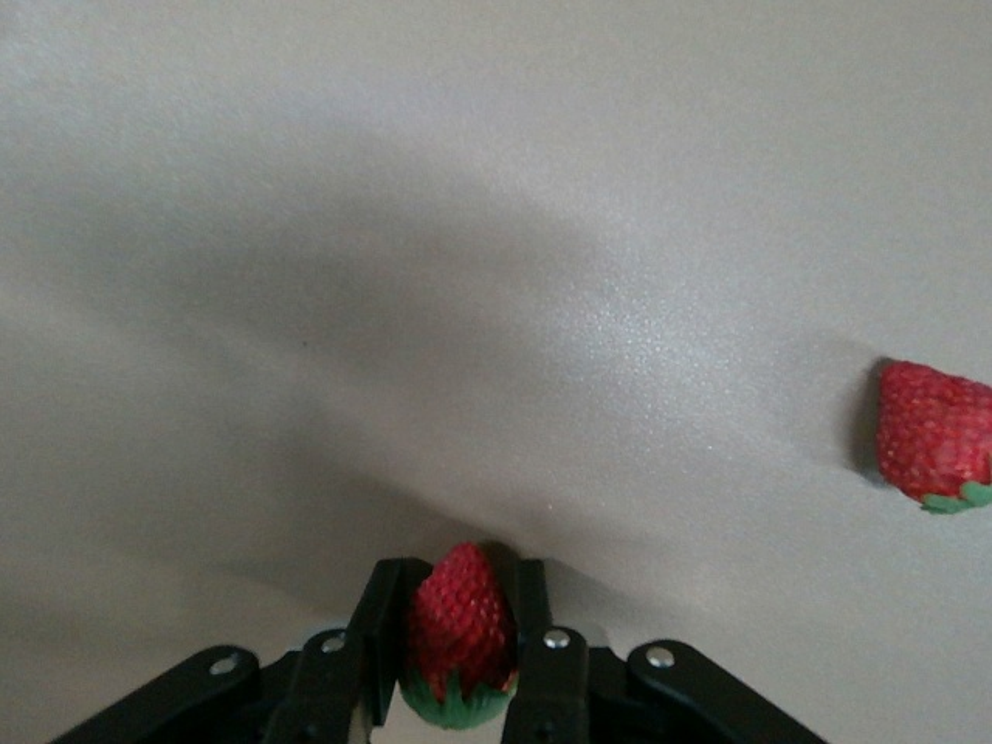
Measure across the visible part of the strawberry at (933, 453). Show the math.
Real span ≈ 3.3 cm
Opposite edges: (933, 369), (933, 510)
Span in pixels = 510 − 369 = 141 px
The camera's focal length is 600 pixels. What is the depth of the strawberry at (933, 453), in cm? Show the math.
Distance from the camera = focal length × real span / span in pixels = 600 × 3.3 / 141 = 14.0 cm
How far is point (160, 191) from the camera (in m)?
0.140
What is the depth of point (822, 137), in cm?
14.2
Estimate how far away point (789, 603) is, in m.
0.158
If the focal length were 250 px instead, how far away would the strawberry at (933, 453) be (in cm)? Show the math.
Distance from the camera = focal length × real span / span in pixels = 250 × 3.3 / 141 = 5.9 cm
